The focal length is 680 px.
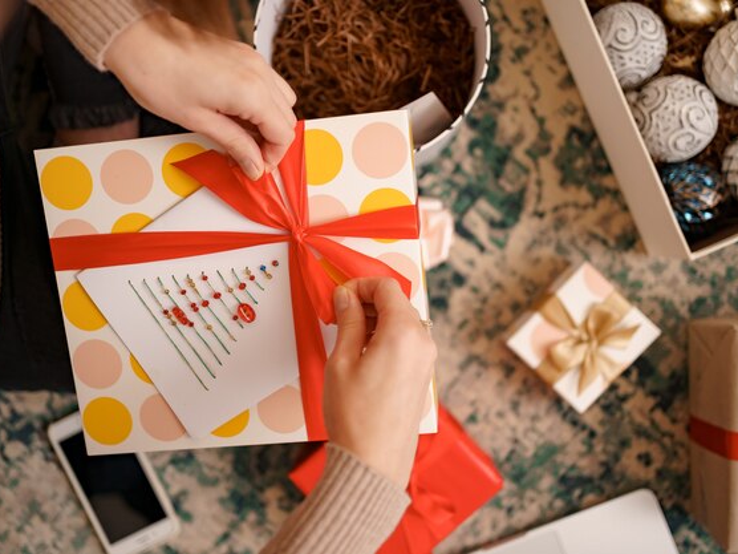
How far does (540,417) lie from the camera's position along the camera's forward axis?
3.08ft

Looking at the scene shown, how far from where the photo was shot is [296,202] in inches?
24.4

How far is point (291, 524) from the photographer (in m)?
0.52

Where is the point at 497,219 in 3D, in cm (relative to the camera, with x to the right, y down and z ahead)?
(18, -8, 93)

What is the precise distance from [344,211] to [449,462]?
388 mm

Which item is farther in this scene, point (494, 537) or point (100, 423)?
point (494, 537)

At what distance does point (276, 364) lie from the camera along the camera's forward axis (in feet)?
2.09

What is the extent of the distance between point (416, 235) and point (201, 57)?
0.80 ft

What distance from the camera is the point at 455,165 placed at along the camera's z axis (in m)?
0.93

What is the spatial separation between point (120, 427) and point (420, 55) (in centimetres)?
53

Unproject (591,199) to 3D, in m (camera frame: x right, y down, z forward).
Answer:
(0.31, -0.11, 0.94)

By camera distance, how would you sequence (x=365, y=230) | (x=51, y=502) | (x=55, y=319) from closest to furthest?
(x=365, y=230)
(x=55, y=319)
(x=51, y=502)

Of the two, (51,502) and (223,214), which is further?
(51,502)

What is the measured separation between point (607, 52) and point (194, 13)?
0.48 meters

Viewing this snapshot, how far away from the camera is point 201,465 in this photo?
0.93 m

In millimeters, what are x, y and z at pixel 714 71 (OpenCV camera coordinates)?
(409, -243, 806)

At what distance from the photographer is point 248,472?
0.93 meters

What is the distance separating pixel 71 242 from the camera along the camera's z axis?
2.07 ft

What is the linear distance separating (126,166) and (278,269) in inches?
6.6

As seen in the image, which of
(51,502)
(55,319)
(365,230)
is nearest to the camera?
(365,230)

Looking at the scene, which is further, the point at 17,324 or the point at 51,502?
the point at 51,502

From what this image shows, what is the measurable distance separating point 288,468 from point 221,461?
0.09 meters

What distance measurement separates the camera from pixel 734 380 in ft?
2.66
